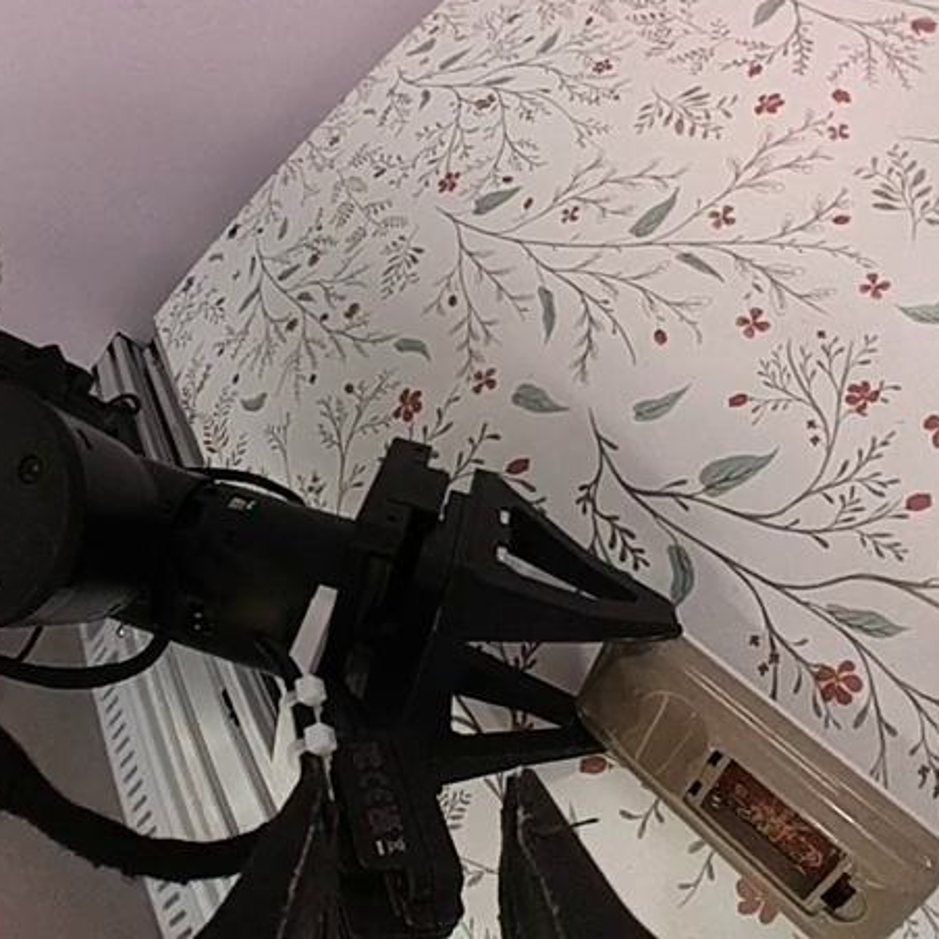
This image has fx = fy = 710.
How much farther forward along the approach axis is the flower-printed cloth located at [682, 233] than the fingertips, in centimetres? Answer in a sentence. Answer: The gripper's remaining advance to be level with the flower-printed cloth located at [682, 233] is 25.5 centimetres.
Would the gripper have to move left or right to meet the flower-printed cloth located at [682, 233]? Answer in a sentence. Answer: Relative to my fingers, the flower-printed cloth located at [682, 233] is on my right.
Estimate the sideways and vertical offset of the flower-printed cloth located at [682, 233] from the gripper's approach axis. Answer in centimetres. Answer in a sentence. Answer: The sideways and vertical offset from the gripper's axis to the flower-printed cloth located at [682, 233] is 12.9 centimetres right and 4.3 centimetres up.
